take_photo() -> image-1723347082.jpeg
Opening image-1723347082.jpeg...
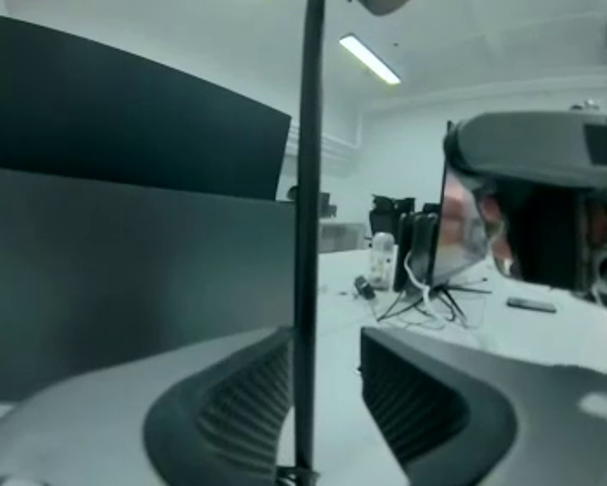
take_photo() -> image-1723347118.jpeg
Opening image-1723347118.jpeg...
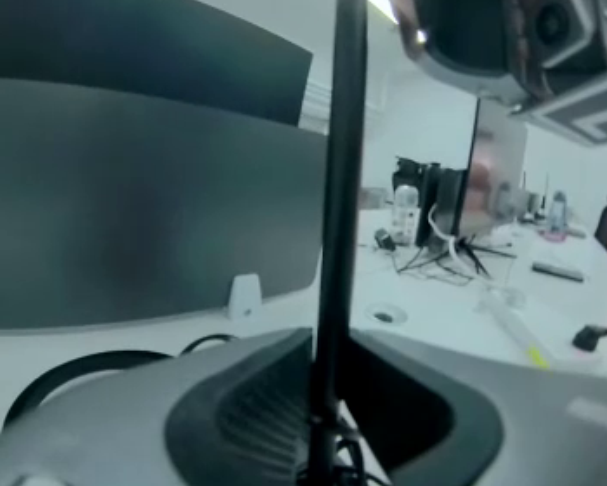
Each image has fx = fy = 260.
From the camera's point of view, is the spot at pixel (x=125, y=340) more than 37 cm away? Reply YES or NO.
NO.
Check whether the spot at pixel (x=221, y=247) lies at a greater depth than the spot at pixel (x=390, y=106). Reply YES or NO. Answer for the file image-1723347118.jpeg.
NO.
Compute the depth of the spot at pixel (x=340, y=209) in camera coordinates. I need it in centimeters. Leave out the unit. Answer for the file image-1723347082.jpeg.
481
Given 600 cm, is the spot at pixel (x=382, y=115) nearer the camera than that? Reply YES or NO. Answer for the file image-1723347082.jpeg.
YES.
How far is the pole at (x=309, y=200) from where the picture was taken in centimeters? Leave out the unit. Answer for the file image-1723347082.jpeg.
11
